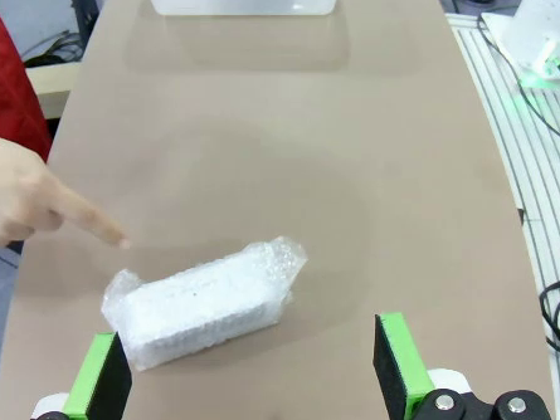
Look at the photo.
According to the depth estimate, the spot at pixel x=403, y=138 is 572 millimetres from the camera.
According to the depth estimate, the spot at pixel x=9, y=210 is 312 millimetres from the camera.
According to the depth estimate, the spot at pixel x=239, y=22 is 682 millimetres from the camera.
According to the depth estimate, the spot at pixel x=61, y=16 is 2085 millimetres from the camera.
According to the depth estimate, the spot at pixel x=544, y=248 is 648 millimetres from the camera.
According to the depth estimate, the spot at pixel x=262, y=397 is 412 millimetres from the camera.
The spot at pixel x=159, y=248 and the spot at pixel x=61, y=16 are 2178 millimetres apart.
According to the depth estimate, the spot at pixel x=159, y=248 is 487 millimetres from the camera.
